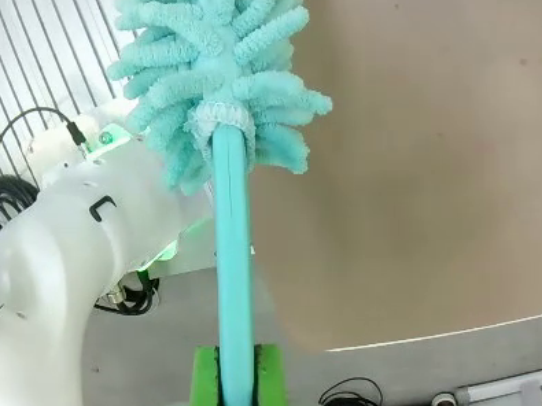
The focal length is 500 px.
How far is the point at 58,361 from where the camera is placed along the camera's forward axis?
13.19 inches

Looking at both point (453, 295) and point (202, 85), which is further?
point (453, 295)

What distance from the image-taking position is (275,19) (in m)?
0.151

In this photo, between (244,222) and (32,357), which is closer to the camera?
(244,222)

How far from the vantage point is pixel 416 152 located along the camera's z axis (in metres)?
0.382

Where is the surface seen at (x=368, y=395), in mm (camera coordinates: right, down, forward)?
(343, 644, 1574)

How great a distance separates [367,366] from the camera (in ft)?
5.024

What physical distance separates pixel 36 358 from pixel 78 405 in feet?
0.180

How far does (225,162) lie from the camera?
140mm

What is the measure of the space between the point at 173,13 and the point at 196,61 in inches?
0.72

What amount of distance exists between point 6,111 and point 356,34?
0.504 m

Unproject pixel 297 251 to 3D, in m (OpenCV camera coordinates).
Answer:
(0.023, 0.043, 0.439)

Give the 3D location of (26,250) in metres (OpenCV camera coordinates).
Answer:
(-0.201, 0.038, 0.373)

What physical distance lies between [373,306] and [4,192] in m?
0.544

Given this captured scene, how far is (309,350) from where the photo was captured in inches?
18.75

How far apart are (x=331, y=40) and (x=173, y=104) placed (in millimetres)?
247

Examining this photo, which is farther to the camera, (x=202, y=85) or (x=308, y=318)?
(x=308, y=318)

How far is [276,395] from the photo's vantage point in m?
0.120

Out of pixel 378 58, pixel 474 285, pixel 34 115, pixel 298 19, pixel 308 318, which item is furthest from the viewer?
pixel 34 115

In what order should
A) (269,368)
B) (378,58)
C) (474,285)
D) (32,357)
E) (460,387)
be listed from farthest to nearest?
(460,387)
(474,285)
(378,58)
(32,357)
(269,368)

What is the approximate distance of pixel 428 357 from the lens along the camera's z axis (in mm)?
1469

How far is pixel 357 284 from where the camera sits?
437mm

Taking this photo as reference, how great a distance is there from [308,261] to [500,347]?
4.089 feet
